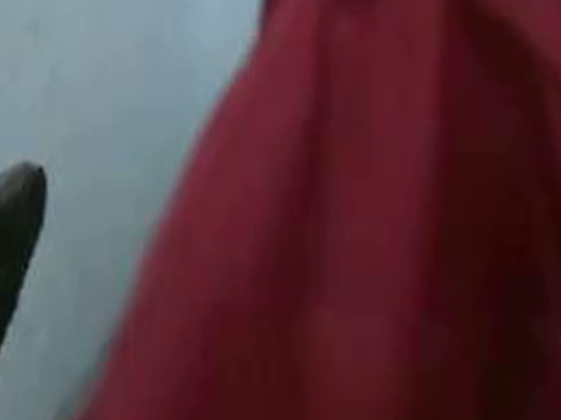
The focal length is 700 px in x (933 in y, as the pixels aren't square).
sensor-to-surface at (102,154) distance = 69.5 cm
the surface at (3,107) observed depth = 58.4 cm
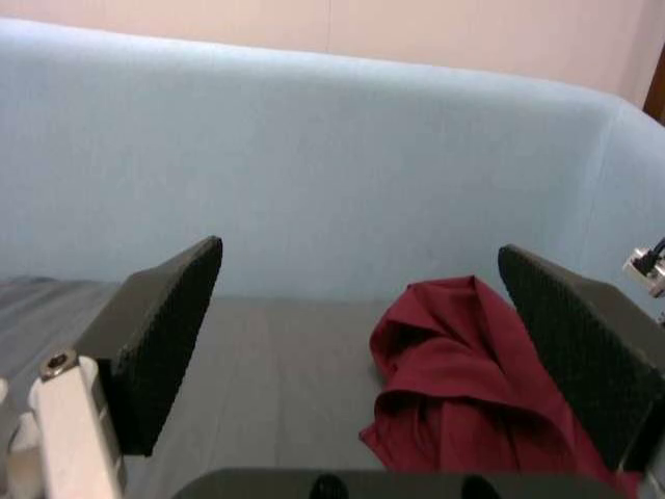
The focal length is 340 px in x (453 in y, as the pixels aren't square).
sensor-to-surface at (570,214) distance = 73.6 cm
the surface at (652,403) observed depth = 7.1 cm
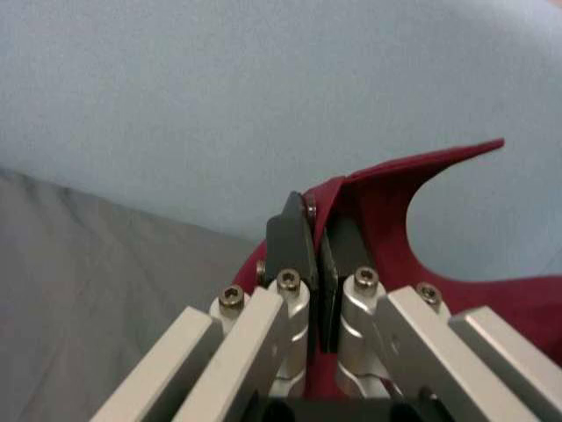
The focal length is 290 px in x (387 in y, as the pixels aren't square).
sensor-to-surface at (126,98) distance = 39.4 cm
the surface at (196,201) observed depth = 47.1 cm
